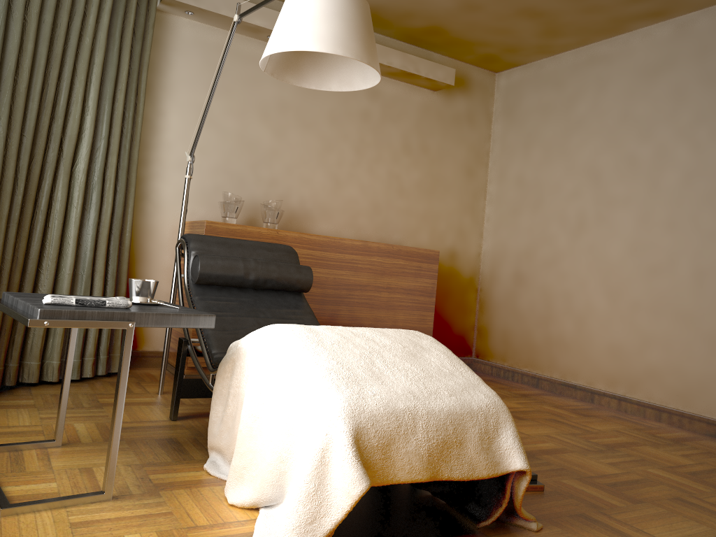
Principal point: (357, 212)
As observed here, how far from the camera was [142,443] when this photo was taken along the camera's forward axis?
88.4 inches

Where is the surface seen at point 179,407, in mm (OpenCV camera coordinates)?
(-819, 891, 2830)

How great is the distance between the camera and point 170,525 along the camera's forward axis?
160 cm

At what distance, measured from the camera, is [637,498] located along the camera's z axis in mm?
2193

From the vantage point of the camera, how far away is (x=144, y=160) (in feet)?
12.2

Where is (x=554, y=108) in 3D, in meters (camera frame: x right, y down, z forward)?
(1.48, -0.79, 4.63)

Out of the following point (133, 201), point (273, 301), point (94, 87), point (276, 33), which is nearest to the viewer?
point (276, 33)

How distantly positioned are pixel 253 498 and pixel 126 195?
2.17 meters

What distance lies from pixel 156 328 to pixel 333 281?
110cm

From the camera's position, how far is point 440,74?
4626 millimetres

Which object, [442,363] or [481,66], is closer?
[442,363]

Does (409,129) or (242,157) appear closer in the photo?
(242,157)

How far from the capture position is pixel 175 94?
384cm

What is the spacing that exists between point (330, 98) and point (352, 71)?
197 cm

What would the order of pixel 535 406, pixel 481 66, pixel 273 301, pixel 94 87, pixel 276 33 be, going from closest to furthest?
pixel 276 33
pixel 273 301
pixel 94 87
pixel 535 406
pixel 481 66

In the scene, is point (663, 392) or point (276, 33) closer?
point (276, 33)

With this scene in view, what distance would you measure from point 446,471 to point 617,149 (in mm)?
3115

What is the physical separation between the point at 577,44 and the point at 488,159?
1158mm

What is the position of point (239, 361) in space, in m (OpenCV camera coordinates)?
(-0.39, 0.49, 2.03)

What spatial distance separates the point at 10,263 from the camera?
2.70 m

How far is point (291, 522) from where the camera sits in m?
1.45

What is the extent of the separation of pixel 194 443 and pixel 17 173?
1419 mm

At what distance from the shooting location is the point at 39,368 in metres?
2.95
